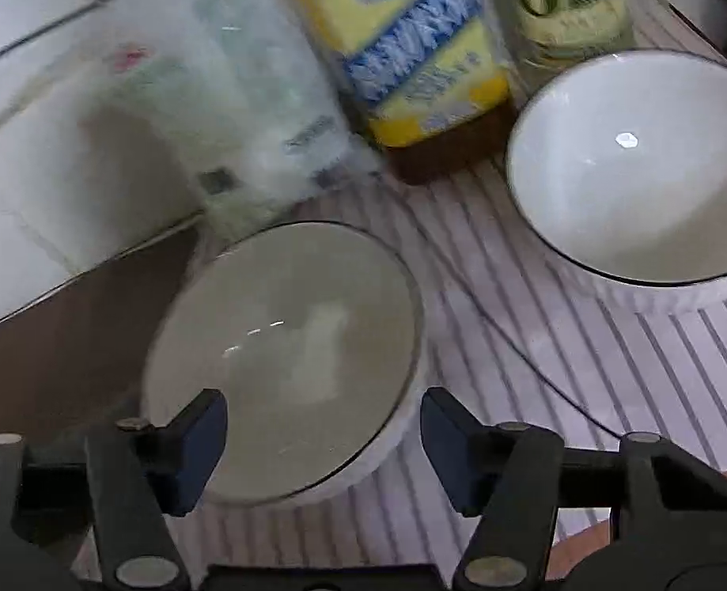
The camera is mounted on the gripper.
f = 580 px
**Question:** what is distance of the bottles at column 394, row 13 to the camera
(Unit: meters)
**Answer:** 0.223 meters

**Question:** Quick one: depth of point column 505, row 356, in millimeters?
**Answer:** 238 millimeters

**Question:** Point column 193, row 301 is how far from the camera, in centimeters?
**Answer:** 24.3 centimeters

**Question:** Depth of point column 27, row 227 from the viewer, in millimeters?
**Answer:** 355 millimeters

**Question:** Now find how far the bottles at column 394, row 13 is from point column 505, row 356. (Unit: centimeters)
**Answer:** 14.9 centimeters

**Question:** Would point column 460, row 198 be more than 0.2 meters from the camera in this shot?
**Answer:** yes

